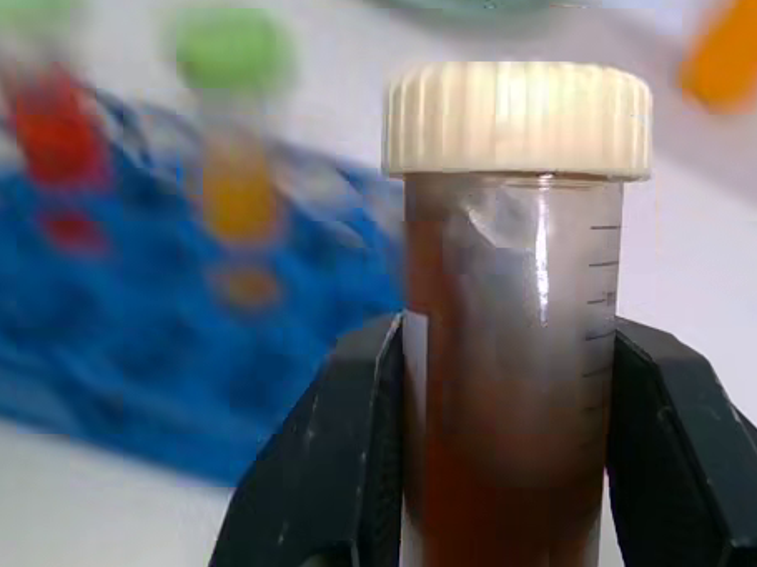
What's your best estimate of how long the cream cap seen at x=460, y=117 is, in mm? Tell me briefly.
I'd put the cream cap seen at x=460, y=117 at 32 mm.
Is the cream cap seen at x=460, y=117's width under 30 mm?
Yep.
For my depth test, please say which of the green cap seen at x=230, y=47 and the cream cap seen at x=460, y=117 is the farther object. Tell me briefly.
The green cap sits farther back.
